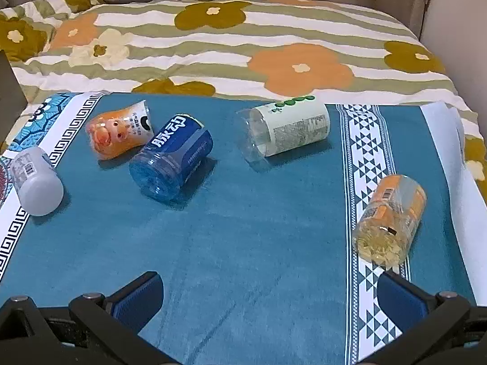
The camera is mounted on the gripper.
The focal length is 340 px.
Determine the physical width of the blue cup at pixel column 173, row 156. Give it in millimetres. 59 mm.
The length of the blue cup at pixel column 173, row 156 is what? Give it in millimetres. 103 mm.
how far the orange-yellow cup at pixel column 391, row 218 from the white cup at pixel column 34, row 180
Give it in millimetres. 385 mm.
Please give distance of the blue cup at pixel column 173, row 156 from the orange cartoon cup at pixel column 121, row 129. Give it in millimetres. 98 mm.
